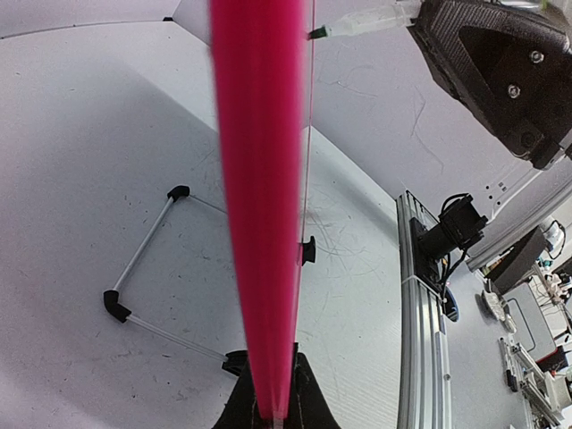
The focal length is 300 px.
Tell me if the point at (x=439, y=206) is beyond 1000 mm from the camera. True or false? False
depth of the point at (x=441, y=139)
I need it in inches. ~24.6 in
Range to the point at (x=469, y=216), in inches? ~19.0 in
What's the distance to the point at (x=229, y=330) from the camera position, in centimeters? ~24.2 cm
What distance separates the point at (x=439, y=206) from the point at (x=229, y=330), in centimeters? ~65.2 cm
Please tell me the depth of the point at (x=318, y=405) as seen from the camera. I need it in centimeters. ~6.4 cm
